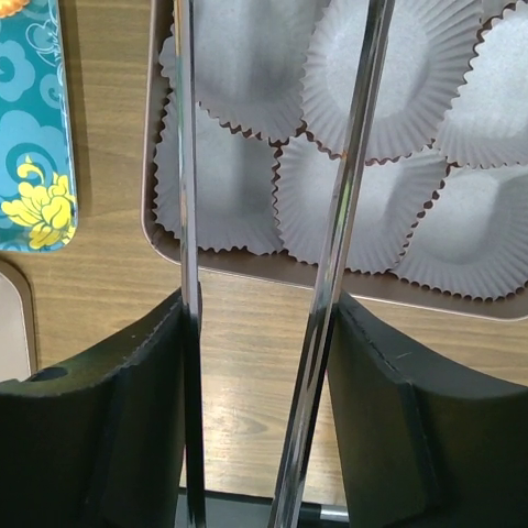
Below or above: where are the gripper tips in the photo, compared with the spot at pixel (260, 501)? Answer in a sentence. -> In the photo, the gripper tips are above the spot at pixel (260, 501).
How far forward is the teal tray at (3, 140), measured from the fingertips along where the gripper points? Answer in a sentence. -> The along-axis distance from the fingertips to the teal tray at (3, 140) works out to 111 mm.
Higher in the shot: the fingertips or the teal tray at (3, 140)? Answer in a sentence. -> The teal tray at (3, 140) is higher in the shot.
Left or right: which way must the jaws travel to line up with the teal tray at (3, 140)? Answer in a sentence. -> Measured against the claw, the teal tray at (3, 140) lies left.
